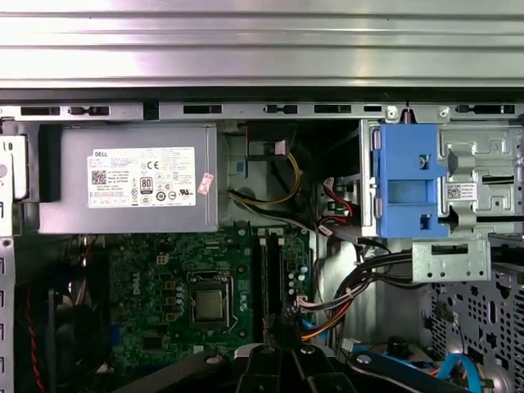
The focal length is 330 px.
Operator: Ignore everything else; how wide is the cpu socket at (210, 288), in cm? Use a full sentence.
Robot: To grasp the cpu socket at (210, 288), the gripper must open about 4.8 centimeters.
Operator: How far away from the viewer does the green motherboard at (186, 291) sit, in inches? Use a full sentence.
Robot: The distance from the camera to the green motherboard at (186, 291) is 14.8 inches.
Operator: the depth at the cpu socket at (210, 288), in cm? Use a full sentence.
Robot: The cpu socket at (210, 288) sits 37.3 centimeters from the camera.
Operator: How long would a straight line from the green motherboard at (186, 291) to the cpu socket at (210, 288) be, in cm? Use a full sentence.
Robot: Going straight from the green motherboard at (186, 291) to the cpu socket at (210, 288) covers 2.8 centimeters.
